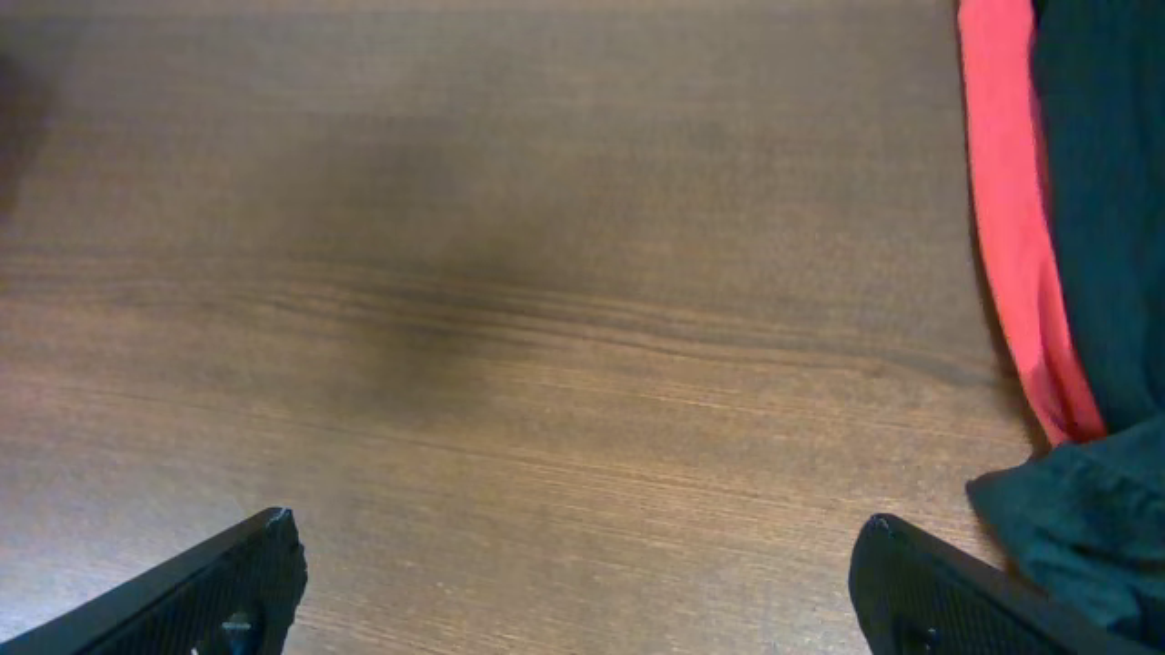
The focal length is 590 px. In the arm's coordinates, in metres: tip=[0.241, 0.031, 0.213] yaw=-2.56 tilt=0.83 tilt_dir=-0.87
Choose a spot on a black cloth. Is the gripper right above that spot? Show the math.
Black cloth: at (1074, 508)
Going straight down, the gripper lands at: (635, 563)
Error right in the picture ~ 0.208 m
Error up in the picture ~ 0.024 m
Picture right, in the arm's axes = (cos(yaw), sin(yaw)) = (cos(-2.56), sin(-2.56)) = (-0.836, -0.549)
Picture up, in the arm's axes = (-sin(yaw), cos(yaw)) = (0.549, -0.836)
Move = error right * picture right + error up * picture up = 0.208 * (-0.836, -0.549) + 0.024 * (0.549, -0.836) = (-0.161, -0.134) m
Target = tip + move = (0.241, 0.031) + (-0.161, -0.134) = (0.080, -0.103) m
Length of the move = sqrt((-0.161)**2 + (-0.134)**2) = 0.209 m
Lined up (within 0.02 m)? 0.209 >= 0.02, so no
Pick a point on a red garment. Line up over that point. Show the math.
Red garment: at (1058, 401)
Going straight down, the gripper lands at: (635, 563)
Error right in the picture ~ 0.216 m
Error up in the picture ~ 0.076 m
Picture right, in the arm's axes = (cos(yaw), sin(yaw)) = (cos(-2.56), sin(-2.56)) = (-0.836, -0.549)
Picture up, in the arm's axes = (-sin(yaw), cos(yaw)) = (0.549, -0.836)
Move = error right * picture right + error up * picture up = 0.216 * (-0.836, -0.549) + 0.076 * (0.549, -0.836) = (-0.139, -0.182) m
Target = tip + move = (0.241, 0.031) + (-0.139, -0.182) = (0.102, -0.151) m
Length of the move = sqrt((-0.139)**2 + (-0.182)**2) = 0.229 m
Already lined up (within 0.02 m)? 0.229 >= 0.02, so no
